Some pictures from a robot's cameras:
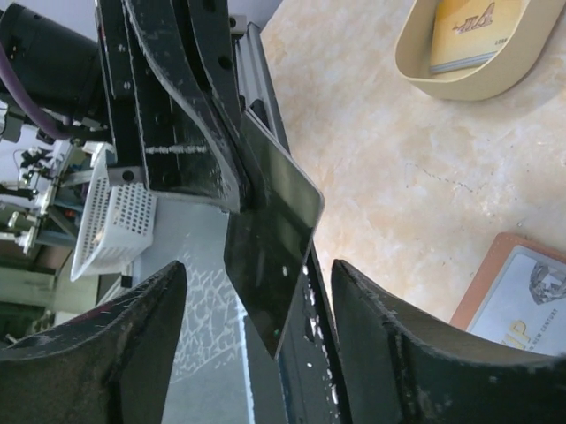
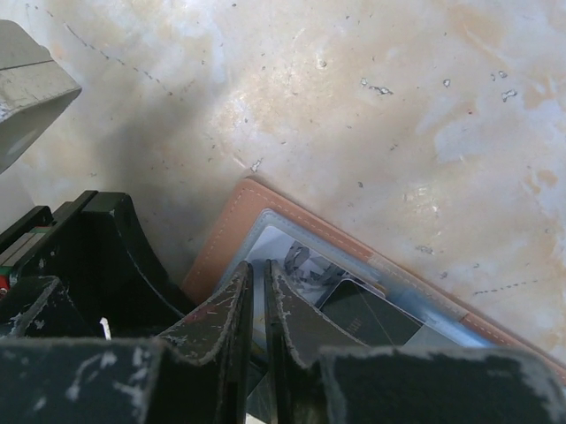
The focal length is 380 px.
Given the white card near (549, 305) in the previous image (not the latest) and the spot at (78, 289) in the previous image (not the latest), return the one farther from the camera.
spot at (78, 289) in the previous image (not the latest)
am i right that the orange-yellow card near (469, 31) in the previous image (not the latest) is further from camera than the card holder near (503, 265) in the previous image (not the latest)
yes
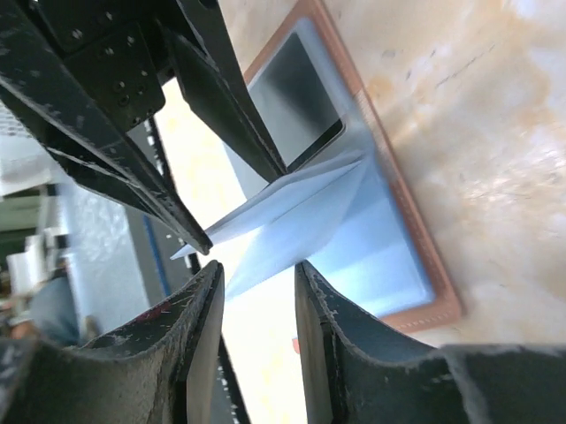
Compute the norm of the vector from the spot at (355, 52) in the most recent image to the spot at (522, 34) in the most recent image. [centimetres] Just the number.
6.6
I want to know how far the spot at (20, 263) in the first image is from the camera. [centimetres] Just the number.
504.3
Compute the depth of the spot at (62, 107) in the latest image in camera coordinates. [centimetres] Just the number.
12.1
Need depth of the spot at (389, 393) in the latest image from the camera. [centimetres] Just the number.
4.8
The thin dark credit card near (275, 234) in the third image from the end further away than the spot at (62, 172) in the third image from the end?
no
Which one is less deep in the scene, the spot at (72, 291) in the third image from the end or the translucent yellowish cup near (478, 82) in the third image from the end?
translucent yellowish cup near (478, 82) in the third image from the end
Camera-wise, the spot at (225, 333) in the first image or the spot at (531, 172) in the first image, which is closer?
spot at (531, 172) in the first image
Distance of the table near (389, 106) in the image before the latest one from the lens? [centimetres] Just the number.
13.1
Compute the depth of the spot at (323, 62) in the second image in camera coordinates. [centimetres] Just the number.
13.0
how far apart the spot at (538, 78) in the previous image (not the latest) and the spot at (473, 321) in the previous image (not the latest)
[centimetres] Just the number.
9.0
